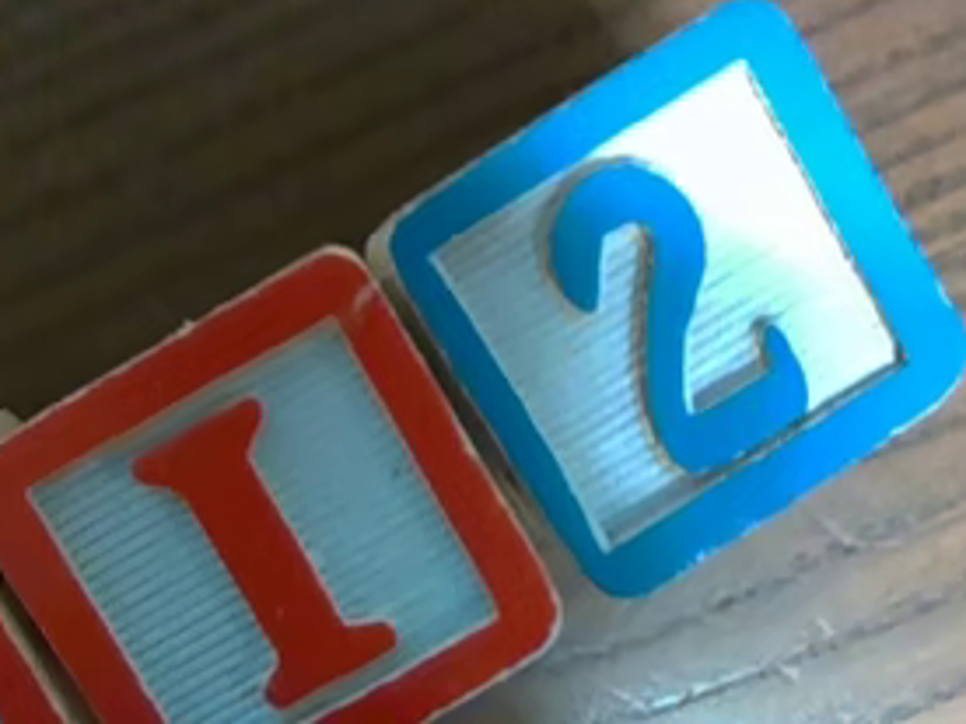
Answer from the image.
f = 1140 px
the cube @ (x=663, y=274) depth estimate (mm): 72
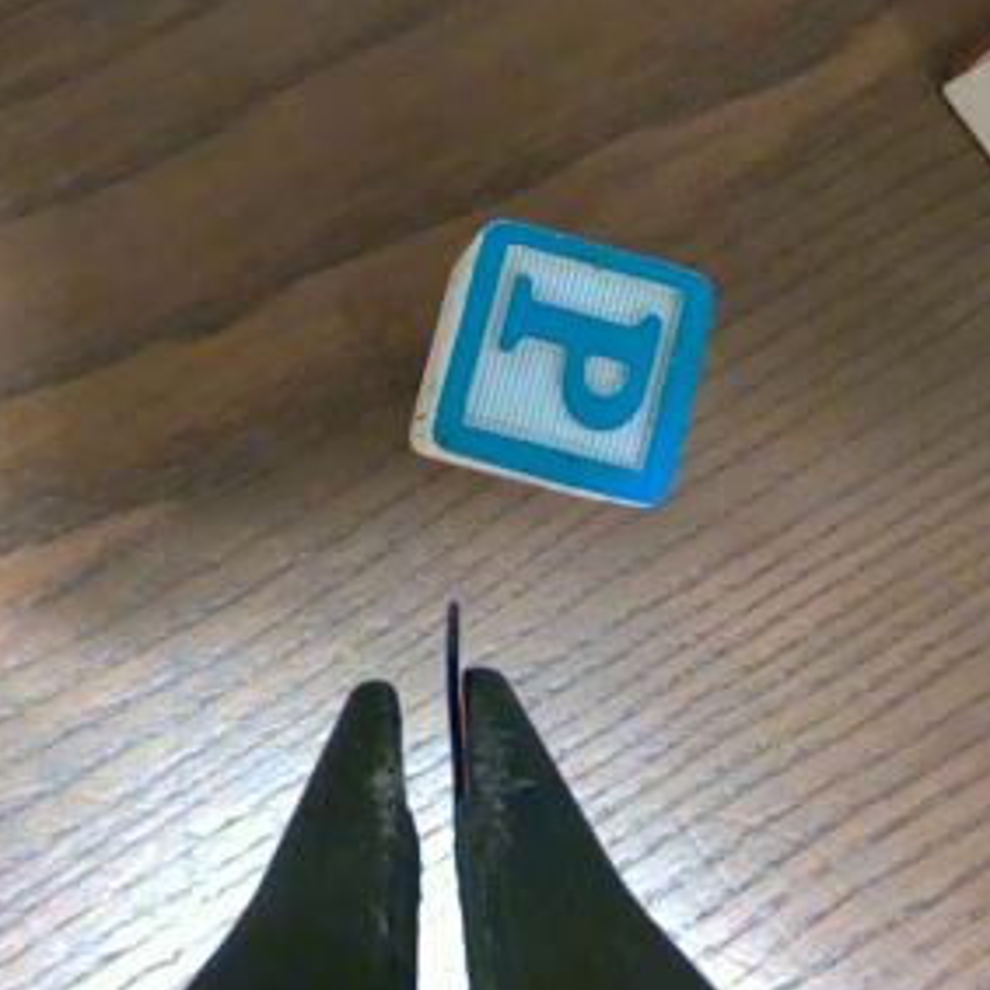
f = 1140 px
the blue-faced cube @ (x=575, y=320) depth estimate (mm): 137
